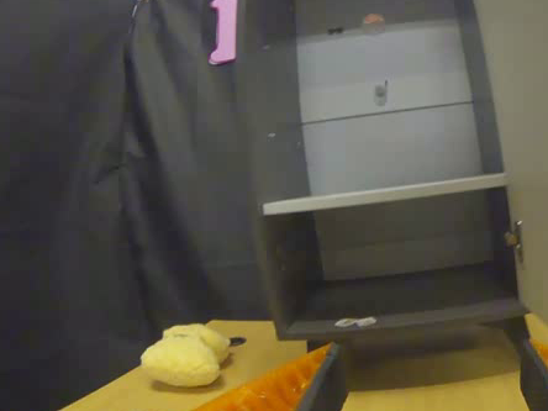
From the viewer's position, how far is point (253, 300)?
3.626 ft

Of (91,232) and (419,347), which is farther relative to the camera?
(91,232)

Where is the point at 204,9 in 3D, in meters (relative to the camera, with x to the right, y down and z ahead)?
(-0.328, -0.798, 1.344)

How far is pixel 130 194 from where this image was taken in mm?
1198

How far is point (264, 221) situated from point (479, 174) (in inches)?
17.03

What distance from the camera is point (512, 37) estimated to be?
1.090ft

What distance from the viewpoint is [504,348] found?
544mm

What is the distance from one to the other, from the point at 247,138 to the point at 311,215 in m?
0.267

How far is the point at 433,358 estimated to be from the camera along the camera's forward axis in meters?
0.586

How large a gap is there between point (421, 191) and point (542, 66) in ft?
0.742

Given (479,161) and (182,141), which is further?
(182,141)

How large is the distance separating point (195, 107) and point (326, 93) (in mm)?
593

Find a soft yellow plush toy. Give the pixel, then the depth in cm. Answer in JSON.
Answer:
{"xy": [186, 356], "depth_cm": 62.6}

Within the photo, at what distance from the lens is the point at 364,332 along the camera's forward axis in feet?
1.740

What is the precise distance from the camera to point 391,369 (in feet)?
1.914

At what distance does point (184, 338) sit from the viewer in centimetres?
66.5

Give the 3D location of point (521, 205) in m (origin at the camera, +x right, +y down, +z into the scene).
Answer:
(0.278, 0.003, 0.398)

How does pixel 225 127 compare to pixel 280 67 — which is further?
pixel 225 127

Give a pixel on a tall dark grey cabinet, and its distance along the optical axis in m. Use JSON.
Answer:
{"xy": [377, 125], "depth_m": 0.743}
